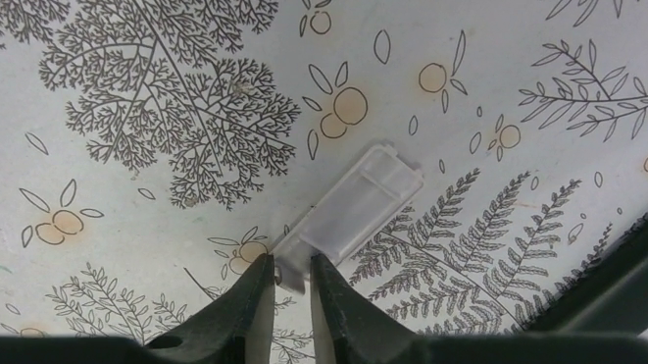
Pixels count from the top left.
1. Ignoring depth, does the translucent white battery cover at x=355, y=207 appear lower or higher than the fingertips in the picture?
higher
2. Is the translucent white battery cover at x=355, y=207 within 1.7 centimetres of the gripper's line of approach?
no
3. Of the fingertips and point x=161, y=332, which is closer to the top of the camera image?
the fingertips
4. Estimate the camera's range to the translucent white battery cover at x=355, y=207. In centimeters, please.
14.1 centimetres
